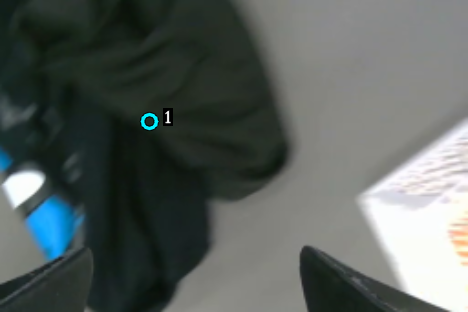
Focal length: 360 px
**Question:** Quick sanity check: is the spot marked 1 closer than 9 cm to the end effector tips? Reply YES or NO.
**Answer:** NO

